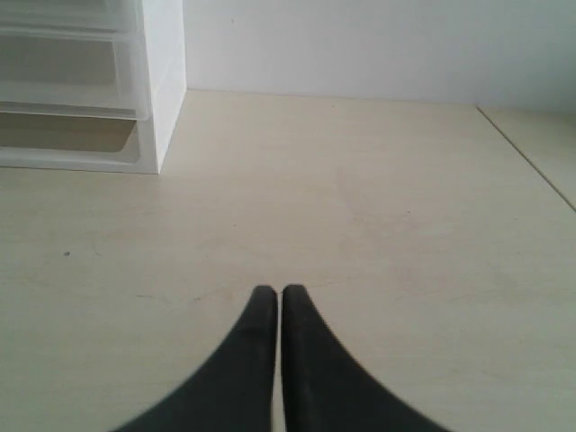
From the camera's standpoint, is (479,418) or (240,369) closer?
(240,369)

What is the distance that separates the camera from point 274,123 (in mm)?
577

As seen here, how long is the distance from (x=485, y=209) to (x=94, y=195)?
0.383 metres

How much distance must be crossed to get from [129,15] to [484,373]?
383 millimetres

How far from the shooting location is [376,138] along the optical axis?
1.871 feet

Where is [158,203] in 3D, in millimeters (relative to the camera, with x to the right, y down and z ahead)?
(-119, 6, 412)

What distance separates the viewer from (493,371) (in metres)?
0.298

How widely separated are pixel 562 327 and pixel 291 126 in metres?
0.365

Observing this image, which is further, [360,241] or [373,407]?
[360,241]

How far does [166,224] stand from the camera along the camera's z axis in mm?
389

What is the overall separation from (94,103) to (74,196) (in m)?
0.091

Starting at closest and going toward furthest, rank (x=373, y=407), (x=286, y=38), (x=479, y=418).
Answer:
(x=373, y=407) < (x=479, y=418) < (x=286, y=38)

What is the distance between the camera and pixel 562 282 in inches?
14.81

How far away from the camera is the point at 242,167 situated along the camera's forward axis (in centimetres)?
48.0

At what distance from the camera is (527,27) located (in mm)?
617

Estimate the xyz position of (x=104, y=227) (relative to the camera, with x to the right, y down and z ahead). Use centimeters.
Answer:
(-15.4, 2.5, 37.9)

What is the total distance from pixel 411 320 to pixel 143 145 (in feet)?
0.971

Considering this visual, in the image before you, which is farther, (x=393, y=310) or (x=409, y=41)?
(x=409, y=41)

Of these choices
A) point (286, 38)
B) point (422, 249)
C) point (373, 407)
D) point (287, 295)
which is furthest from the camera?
point (286, 38)

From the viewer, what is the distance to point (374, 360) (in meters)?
0.296

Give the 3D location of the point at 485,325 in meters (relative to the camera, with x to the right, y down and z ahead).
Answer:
(0.147, 0.094, 0.330)

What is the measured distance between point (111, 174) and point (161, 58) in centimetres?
12.8

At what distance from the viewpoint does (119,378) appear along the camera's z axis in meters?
0.269
